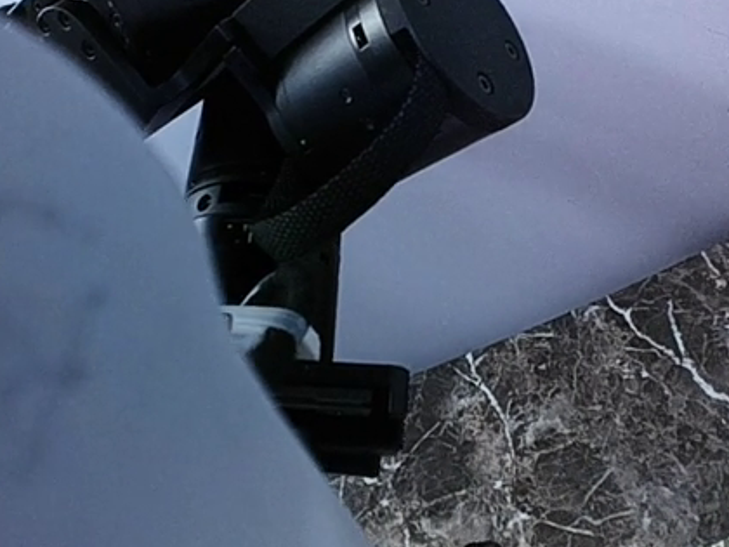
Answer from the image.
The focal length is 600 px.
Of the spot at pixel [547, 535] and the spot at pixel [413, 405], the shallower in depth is the spot at pixel [547, 535].
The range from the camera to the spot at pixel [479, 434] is 53 centimetres.
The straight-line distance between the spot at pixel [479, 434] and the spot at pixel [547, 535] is 13 centimetres.
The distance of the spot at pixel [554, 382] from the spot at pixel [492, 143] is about 24 centimetres.
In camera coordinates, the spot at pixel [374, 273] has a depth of 64 centimetres.
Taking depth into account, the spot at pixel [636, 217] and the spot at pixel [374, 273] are 30 centimetres apart.
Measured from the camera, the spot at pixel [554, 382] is 54 centimetres away.
